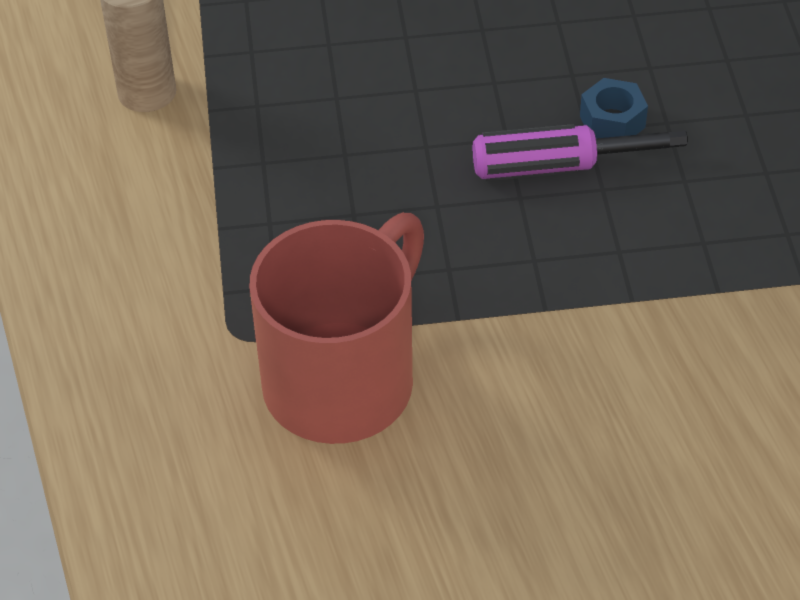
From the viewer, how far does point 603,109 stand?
1.036 metres

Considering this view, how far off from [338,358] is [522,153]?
0.201 m

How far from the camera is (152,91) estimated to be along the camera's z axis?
1030 mm

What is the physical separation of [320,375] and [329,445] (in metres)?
0.054

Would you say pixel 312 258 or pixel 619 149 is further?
pixel 619 149

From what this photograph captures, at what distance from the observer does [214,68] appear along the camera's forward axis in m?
1.063

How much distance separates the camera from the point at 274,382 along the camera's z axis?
0.877 metres

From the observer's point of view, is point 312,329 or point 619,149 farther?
point 619,149

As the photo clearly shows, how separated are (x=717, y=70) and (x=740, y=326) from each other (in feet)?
0.614

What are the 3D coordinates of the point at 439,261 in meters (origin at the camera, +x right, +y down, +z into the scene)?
(0.021, -0.020, 0.967)

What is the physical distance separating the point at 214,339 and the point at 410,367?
0.108 metres

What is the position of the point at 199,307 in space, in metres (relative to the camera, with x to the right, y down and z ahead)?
(-0.103, 0.004, 0.950)

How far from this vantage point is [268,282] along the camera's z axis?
0.883m

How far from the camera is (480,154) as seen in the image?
3.236ft

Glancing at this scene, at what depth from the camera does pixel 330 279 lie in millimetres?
910

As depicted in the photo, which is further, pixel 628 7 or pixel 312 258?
pixel 628 7

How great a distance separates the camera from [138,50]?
3.299 feet
